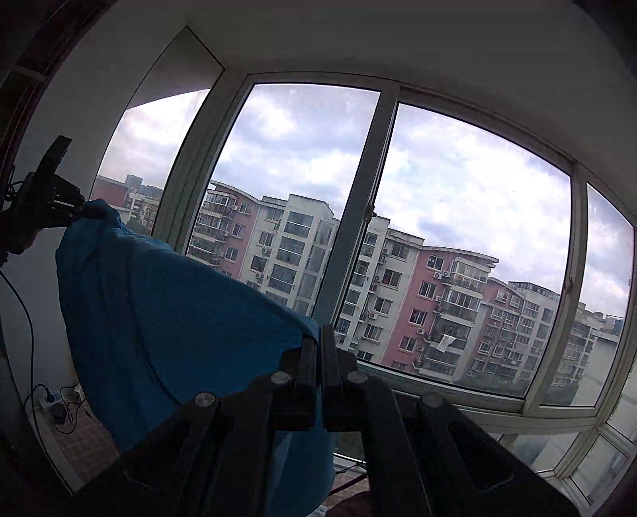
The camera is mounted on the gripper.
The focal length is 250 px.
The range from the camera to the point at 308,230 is 80.5 cm.
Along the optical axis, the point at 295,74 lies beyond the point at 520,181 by 21.1 cm.
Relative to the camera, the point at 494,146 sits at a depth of 64.9 cm.
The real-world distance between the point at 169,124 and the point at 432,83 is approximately 114.9 cm.
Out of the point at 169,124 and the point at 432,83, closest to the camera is the point at 432,83.
